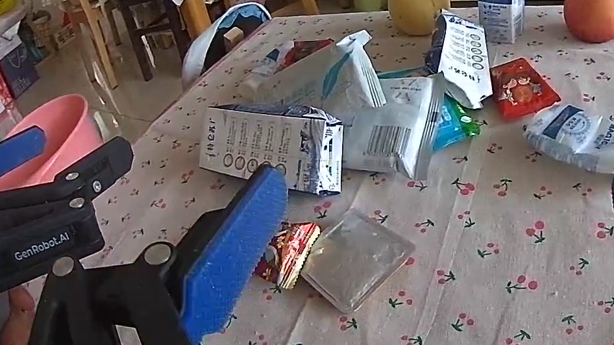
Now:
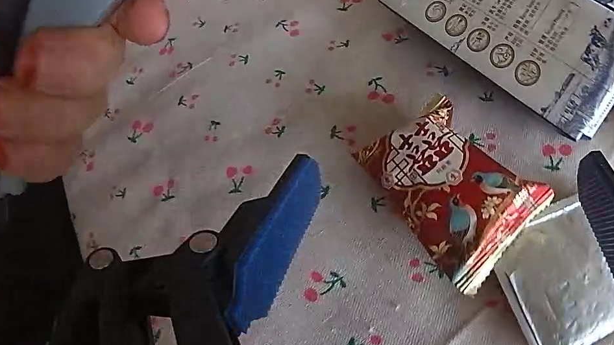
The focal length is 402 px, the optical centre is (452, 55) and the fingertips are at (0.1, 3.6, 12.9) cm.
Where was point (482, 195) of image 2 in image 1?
[275, 238]
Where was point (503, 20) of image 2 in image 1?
[259, 149]
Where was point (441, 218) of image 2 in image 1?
[260, 257]
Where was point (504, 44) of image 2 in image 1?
[264, 161]
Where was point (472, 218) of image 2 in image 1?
[274, 251]
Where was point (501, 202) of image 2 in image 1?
[285, 237]
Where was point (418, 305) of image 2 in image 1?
[274, 311]
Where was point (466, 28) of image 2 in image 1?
[245, 162]
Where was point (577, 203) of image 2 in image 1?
[334, 226]
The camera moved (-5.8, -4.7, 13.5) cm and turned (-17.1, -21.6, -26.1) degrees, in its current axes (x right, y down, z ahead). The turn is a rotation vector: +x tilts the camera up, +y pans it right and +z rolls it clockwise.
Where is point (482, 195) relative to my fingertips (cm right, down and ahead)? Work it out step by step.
Same point in image 1: (275, 238)
Lens distortion: too large to triangulate
Depth ≈ 13.9 cm
Right of the camera ≈ 1.1 cm
Down from the camera ≈ 5.1 cm
From the fingertips = (right, down, depth) - fingertips = (1.1, 5.1, 13.9) - (0.1, 3.6, 12.9) = (1.0, 1.5, 1.0) cm
Would the fingertips close on that exact spot? maybe
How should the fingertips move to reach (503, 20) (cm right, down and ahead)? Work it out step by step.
Same point in image 1: (259, 149)
Lens distortion: too large to triangulate
Depth ≈ 18.2 cm
Right of the camera = (x - centre x) · depth / focal length = (503 - 452) · 18.2 / 402 = 2.3 cm
Down from the camera = (y - centre y) · depth / focal length = (20 - 55) · 18.2 / 402 = -1.6 cm
From the fingertips = (right, down, depth) - fingertips = (2.3, -1.6, 18.2) - (0.1, 3.6, 12.9) = (2.2, -5.2, 5.3) cm
Would the fingertips close on that exact spot? no
